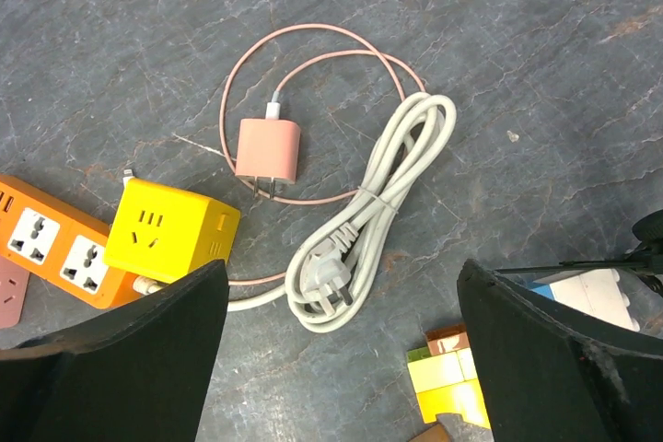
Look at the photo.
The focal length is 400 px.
Q: After spinning the image half a turn, is the orange socket strip on the right-hand side?
A: Yes.
Q: If this photo were printed as a transparency, would the yellow adapter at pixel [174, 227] appear on the right or left when viewed face-up?
A: Left.
Q: If a curtain were drawn across the photo starting from the right edge, would the yellow adapter be hidden before the centre is?
A: No.
Q: Swiping the orange socket strip away from the gripper: left or right, from the camera's view?
A: Left.
